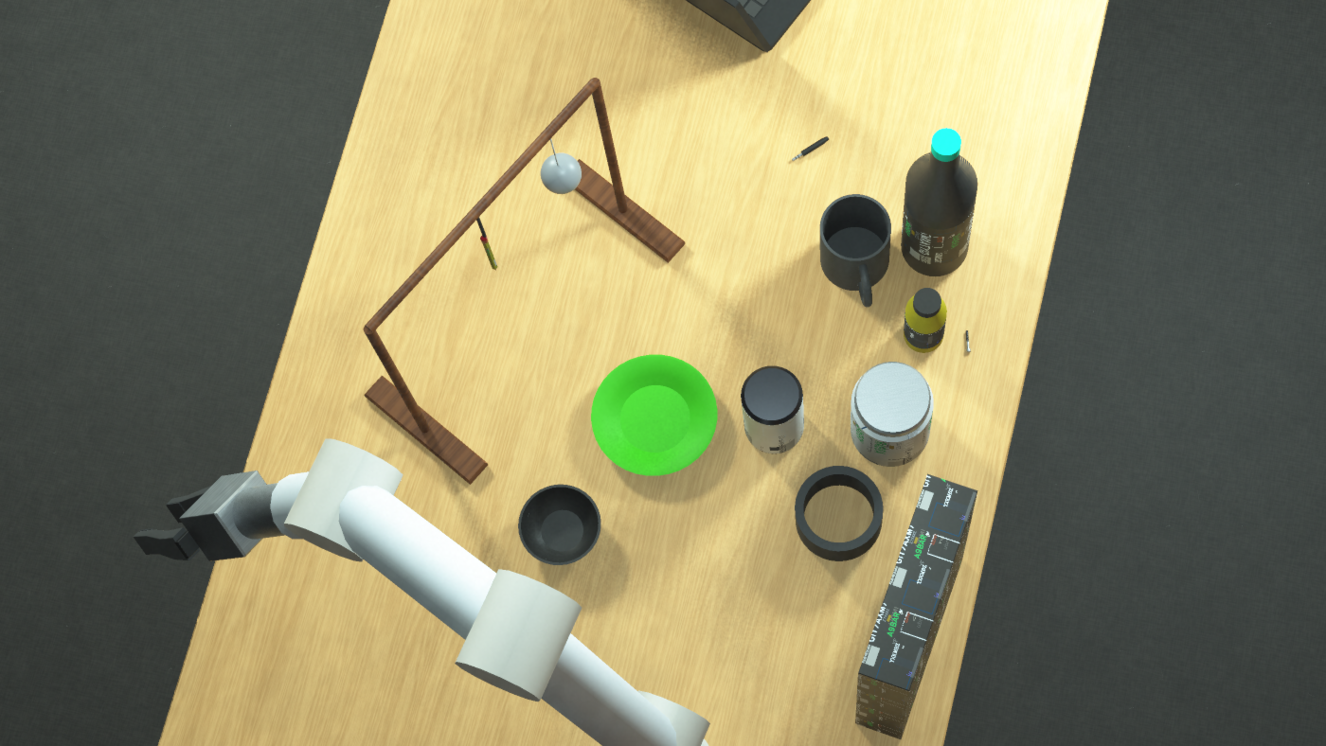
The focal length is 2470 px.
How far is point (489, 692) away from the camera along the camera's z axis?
2669 millimetres

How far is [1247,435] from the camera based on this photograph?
10.995ft

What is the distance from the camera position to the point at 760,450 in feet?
8.94

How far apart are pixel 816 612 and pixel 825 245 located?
1.305 feet

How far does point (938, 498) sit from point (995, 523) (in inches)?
37.85

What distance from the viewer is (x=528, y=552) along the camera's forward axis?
2680 mm

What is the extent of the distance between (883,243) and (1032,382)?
676 millimetres

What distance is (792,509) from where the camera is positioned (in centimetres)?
270.8

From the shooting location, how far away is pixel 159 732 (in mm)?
3327

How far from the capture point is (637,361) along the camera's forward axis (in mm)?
2751

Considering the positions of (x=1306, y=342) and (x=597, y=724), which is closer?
(x=597, y=724)

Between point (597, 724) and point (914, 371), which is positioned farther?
point (914, 371)

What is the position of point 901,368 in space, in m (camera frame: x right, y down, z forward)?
(0.252, -0.005, 2.617)

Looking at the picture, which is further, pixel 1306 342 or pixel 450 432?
pixel 1306 342

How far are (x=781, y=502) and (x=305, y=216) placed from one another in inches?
43.62

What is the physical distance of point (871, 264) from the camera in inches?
106.61

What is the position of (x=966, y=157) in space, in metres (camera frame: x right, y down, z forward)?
(0.346, -0.246, 2.818)
